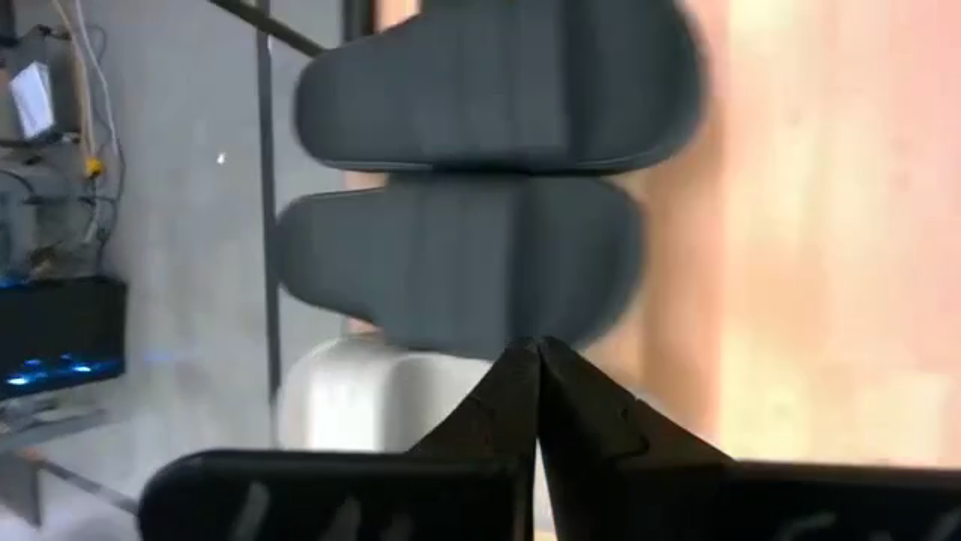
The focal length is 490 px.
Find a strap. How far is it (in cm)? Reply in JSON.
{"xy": [448, 212], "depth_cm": 22.6}
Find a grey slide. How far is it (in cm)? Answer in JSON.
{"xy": [475, 263], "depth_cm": 22.3}
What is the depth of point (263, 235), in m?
1.810
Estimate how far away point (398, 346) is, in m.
0.256
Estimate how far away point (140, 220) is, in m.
2.231
